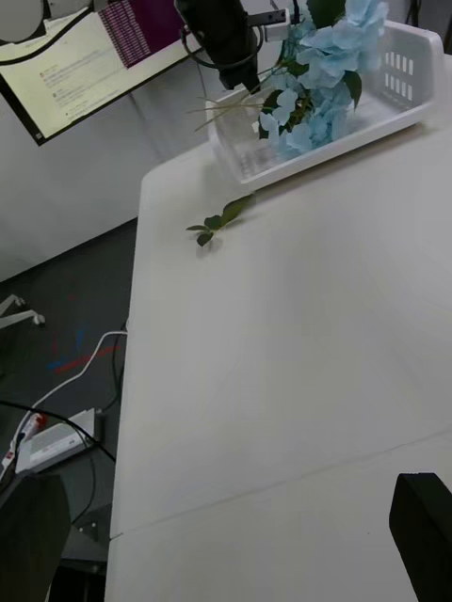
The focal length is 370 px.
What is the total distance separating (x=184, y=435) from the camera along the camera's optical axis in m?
0.387

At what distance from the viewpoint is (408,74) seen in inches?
24.44

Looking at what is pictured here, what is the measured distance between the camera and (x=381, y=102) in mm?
704

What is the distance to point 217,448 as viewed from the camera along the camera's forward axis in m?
0.362

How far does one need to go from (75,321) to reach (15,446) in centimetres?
71.1

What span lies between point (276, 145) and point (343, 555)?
0.608 metres

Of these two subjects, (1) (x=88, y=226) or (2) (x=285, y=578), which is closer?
(2) (x=285, y=578)

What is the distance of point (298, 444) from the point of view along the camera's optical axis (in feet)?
1.089

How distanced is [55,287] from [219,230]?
2081mm

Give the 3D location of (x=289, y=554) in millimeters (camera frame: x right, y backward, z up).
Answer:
(52, -277, -191)

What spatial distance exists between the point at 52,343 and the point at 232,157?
1.655 metres

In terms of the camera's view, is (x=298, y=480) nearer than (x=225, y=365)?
Yes

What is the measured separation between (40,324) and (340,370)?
7.064 feet

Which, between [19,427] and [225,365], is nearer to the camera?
[225,365]

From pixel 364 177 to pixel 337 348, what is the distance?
0.325 meters

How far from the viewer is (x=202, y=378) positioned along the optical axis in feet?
1.411

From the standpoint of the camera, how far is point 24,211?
2.470 meters

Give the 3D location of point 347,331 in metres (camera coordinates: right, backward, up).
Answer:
(0.135, -0.393, -0.031)

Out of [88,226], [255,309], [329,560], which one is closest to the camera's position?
[329,560]

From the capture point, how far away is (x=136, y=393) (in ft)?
1.499

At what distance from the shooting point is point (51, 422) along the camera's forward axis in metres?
1.578

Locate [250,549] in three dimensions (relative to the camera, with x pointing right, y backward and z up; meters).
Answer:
(0.023, -0.290, -0.196)

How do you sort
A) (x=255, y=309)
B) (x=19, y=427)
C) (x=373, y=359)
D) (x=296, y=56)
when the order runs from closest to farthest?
(x=373, y=359) → (x=255, y=309) → (x=296, y=56) → (x=19, y=427)
